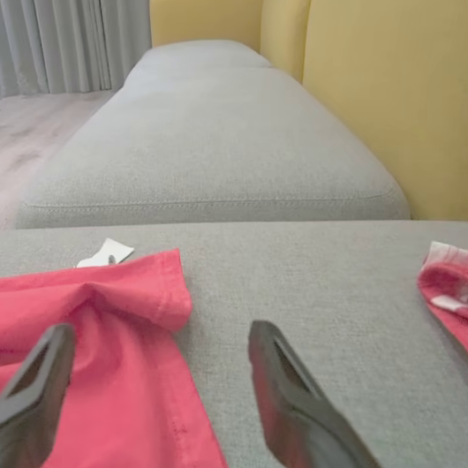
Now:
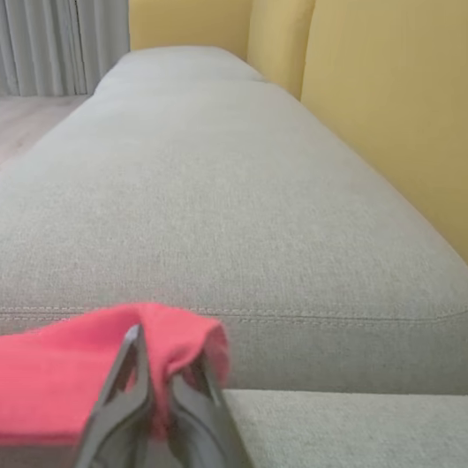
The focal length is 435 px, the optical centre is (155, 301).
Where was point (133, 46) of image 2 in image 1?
[155, 42]
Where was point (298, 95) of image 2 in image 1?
[299, 78]
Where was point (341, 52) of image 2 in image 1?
[329, 39]
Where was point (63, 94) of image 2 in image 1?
[89, 90]
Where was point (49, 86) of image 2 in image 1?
[76, 83]
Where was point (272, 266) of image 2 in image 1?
[258, 174]
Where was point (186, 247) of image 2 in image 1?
[205, 166]
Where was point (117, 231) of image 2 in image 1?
[160, 160]
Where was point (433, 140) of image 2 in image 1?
[382, 99]
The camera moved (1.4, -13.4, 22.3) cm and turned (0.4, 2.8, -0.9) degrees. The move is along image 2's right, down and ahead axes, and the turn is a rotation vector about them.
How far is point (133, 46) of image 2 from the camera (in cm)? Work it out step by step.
Match in image 1: (155, 42)
Lens distortion: small
Corrected for the turn = (155, 42) rotated by (-0.4, -2.8, 0.9) degrees = (138, 46)
Shift in x = 138 - 133 = 5 px, too small to triangulate
Depth: about 236.3 cm
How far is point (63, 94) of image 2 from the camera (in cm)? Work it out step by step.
Match in image 1: (89, 90)
Lens distortion: small
Corrected for the turn = (89, 90) rotated by (-0.4, -2.8, 0.9) degrees = (71, 91)
Shift in x = 71 - 63 = 8 px, too small to triangulate
Depth: about 319.3 cm
